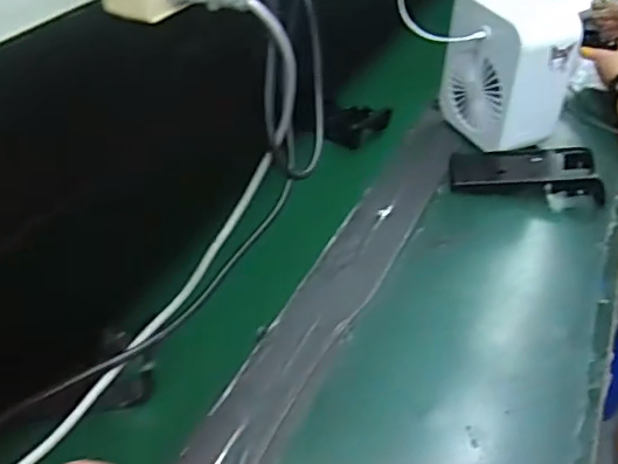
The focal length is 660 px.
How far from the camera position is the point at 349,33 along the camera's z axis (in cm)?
104.6

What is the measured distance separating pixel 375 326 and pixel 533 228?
31.3 cm

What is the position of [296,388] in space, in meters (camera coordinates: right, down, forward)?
(-0.012, 0.152, 0.654)

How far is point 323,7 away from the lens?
1038 mm

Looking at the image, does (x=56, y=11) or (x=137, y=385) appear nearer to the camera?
(x=56, y=11)

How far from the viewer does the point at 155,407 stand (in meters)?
0.667

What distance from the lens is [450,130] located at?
1.040 m

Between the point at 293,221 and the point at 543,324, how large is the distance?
16.06 inches

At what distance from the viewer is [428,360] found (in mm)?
679

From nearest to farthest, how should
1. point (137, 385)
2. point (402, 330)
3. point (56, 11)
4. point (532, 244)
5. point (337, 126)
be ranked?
point (56, 11), point (137, 385), point (402, 330), point (532, 244), point (337, 126)

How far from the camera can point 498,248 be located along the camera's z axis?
2.809 feet

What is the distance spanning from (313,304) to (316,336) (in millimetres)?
49

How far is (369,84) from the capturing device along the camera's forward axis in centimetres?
106.4

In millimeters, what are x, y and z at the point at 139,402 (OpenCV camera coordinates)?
(-159, 161, 654)

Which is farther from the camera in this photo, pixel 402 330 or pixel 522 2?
pixel 522 2

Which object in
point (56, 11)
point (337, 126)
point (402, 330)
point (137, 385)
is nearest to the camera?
point (56, 11)

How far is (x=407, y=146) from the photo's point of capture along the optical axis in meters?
1.030

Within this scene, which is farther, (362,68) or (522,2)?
(362,68)

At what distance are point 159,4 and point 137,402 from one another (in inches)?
16.23

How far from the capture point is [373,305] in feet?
2.420

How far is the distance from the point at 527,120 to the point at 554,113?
57 millimetres

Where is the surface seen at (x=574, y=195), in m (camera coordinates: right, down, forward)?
(0.377, -0.052, 0.908)

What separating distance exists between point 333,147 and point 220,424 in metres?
0.557
